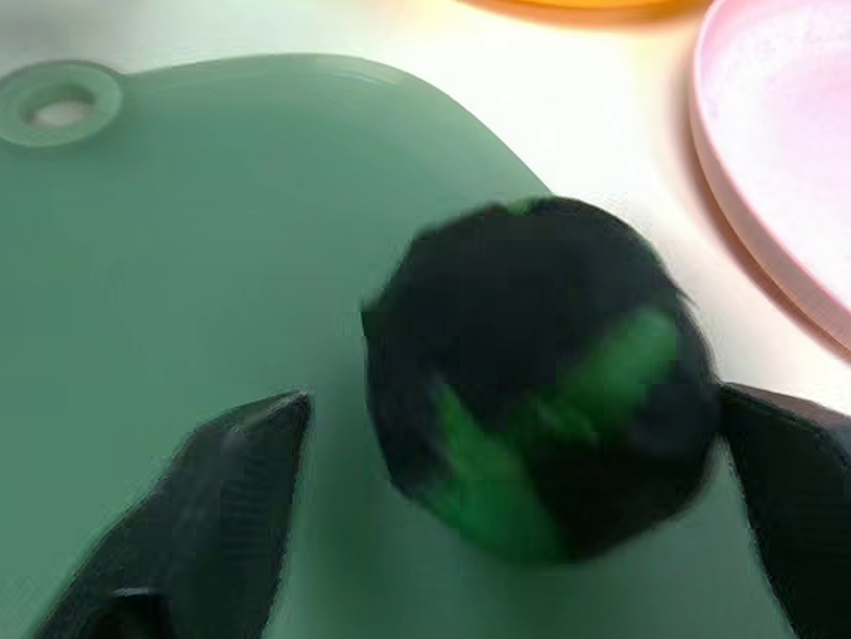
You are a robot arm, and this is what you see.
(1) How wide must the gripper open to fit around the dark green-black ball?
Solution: I'd put it at 2.0 inches.
